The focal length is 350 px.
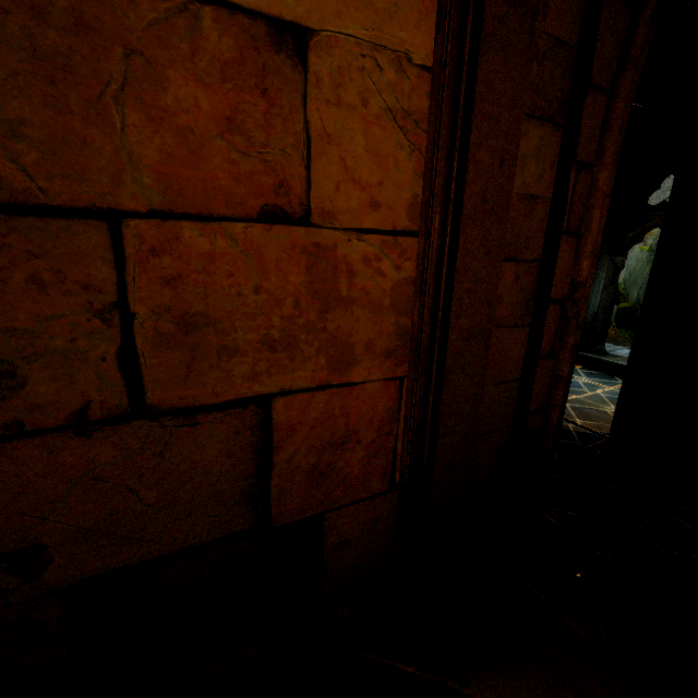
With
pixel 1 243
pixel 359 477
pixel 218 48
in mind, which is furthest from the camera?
pixel 359 477

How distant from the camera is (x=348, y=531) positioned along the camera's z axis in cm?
193

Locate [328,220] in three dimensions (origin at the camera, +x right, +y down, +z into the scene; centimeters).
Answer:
(-8, -53, 144)

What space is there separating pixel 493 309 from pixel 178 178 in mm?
1520

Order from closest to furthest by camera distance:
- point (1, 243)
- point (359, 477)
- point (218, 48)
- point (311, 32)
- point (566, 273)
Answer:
point (1, 243) → point (218, 48) → point (311, 32) → point (359, 477) → point (566, 273)

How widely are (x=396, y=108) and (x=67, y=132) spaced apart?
3.82 feet

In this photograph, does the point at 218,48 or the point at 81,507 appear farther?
the point at 81,507

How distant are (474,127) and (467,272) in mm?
608

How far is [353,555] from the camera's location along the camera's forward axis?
200cm

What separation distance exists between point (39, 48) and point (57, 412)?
1.07 metres

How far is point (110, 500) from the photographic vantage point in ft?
4.36

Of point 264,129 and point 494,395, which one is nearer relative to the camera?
point 264,129

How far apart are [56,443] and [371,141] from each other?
1630 mm

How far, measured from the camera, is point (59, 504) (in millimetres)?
1253

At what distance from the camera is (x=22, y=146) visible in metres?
0.99

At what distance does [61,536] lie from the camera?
128 cm

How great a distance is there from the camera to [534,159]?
6.05 feet

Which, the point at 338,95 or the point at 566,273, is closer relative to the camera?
the point at 338,95

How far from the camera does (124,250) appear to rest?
1.15 metres

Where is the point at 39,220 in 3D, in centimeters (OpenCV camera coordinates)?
(-92, -38, 104)

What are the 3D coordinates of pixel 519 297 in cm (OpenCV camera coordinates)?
(101, -31, 206)

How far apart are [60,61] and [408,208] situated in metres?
1.25

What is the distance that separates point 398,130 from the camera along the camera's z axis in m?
1.48
